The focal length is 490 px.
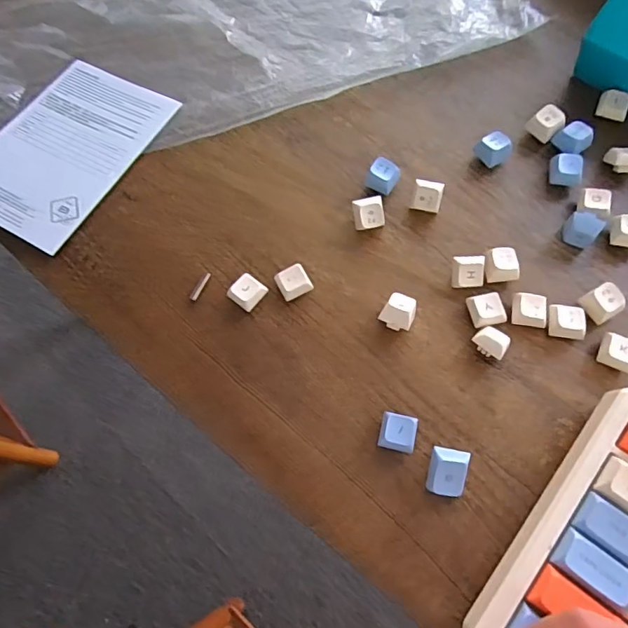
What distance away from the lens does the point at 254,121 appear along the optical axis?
0.346 m

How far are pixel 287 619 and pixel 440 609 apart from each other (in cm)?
76.2

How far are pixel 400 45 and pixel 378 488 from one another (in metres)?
0.308

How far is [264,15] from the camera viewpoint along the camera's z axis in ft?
1.256

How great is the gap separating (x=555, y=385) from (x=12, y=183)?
0.362 meters

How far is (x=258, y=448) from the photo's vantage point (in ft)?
0.853

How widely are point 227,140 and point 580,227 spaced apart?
234 millimetres

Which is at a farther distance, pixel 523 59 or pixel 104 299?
pixel 523 59

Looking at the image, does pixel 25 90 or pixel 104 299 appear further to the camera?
pixel 25 90

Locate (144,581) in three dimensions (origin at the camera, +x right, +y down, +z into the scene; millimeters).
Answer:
(-316, 500, 911)

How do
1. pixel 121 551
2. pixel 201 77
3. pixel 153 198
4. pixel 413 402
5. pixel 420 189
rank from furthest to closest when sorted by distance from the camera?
pixel 121 551, pixel 201 77, pixel 153 198, pixel 420 189, pixel 413 402

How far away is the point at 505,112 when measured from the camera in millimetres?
334

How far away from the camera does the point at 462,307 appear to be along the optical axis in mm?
281

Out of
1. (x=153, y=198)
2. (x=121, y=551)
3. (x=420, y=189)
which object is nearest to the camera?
(x=420, y=189)

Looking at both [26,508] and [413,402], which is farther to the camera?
[26,508]

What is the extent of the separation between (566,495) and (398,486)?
0.077 metres

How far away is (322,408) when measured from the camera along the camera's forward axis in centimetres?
26.7

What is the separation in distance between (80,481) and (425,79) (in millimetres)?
981

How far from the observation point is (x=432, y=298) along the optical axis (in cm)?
28.5

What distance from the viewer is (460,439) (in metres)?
0.256

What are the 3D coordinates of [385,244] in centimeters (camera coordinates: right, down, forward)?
(4.4, -4.3, 30.2)

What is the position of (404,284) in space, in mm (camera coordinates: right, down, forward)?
(54, -17, 289)

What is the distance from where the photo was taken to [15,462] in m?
0.912
